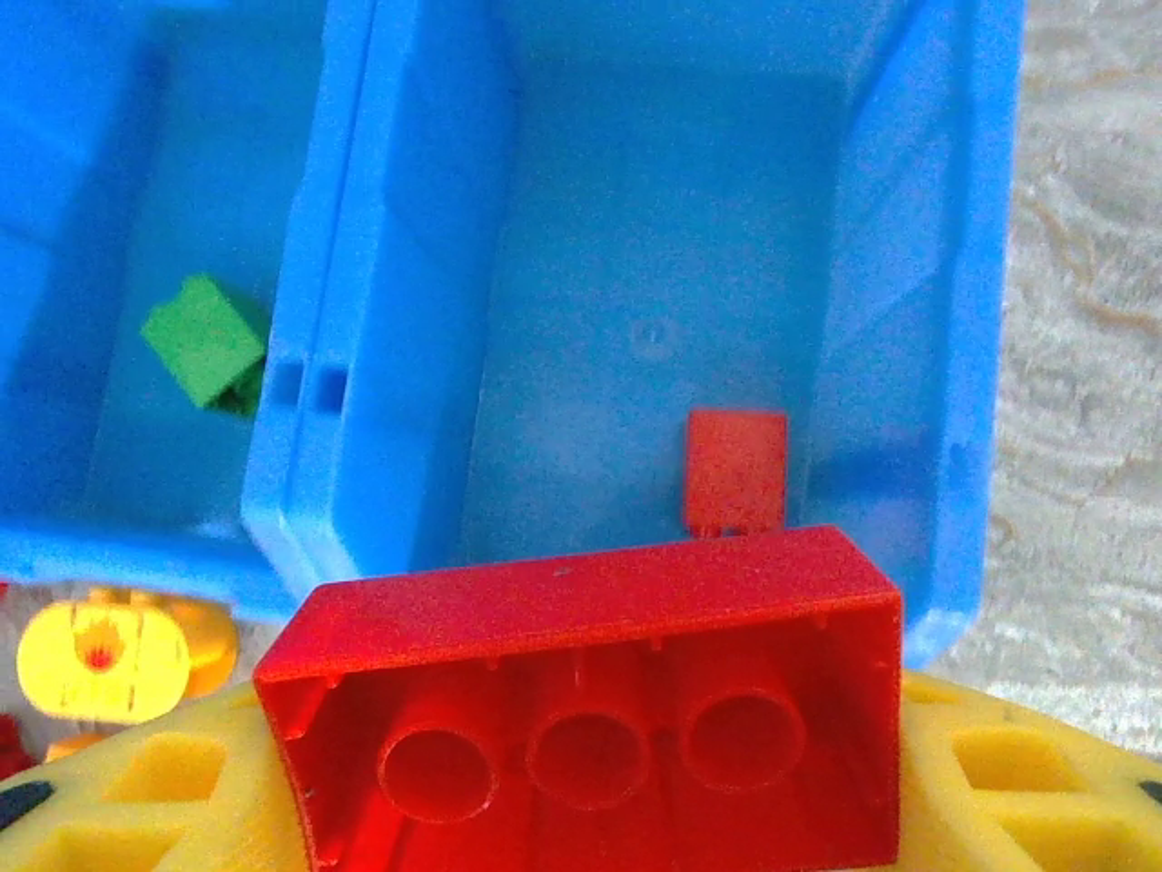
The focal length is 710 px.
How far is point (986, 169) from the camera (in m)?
0.16
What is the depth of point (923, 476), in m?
0.16
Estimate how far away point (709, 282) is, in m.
0.27
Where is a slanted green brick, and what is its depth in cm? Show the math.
Location: (207, 335)
Opposite edges: (178, 383), (260, 310)
Apparent size = √((260 − 178)² + (383 − 310)²) = 110 px
Actual size ≈ 3.8 cm
Distance from the camera = focal length × actual size ÷ apparent size = 710 × 3.8 ÷ 110 = 24.5 cm
